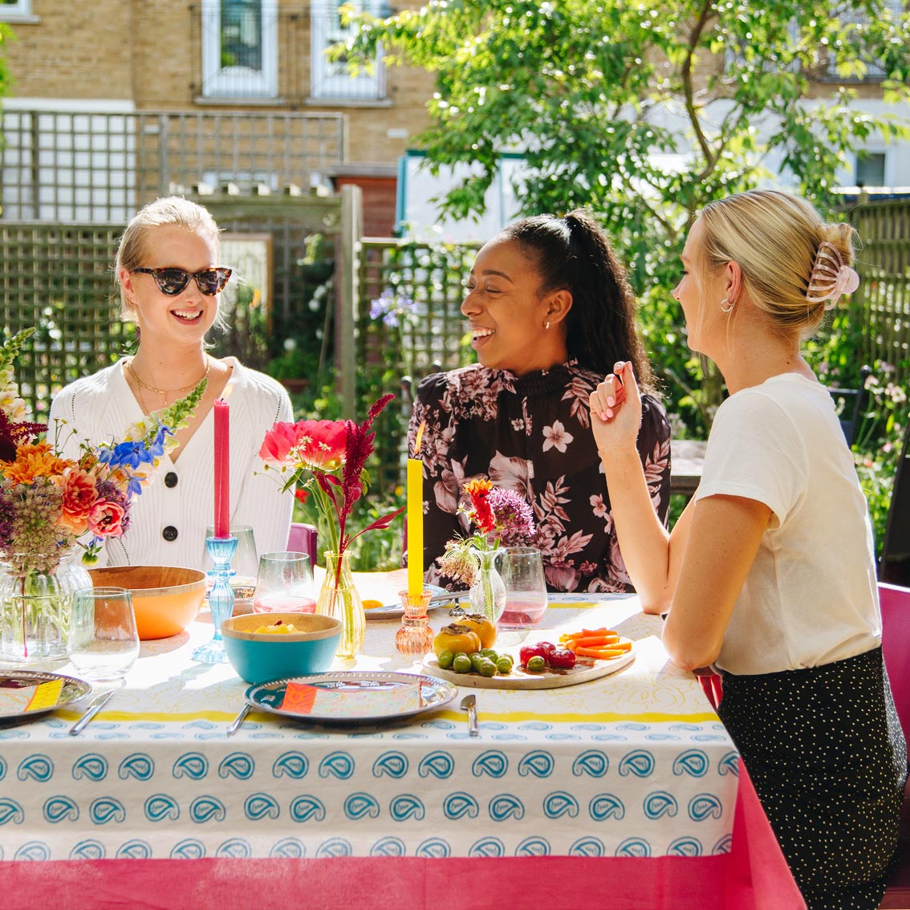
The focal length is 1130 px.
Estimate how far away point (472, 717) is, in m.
1.518
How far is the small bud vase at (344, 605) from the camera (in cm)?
182.7
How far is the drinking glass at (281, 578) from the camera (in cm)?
180.8
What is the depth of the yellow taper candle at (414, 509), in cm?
184.9
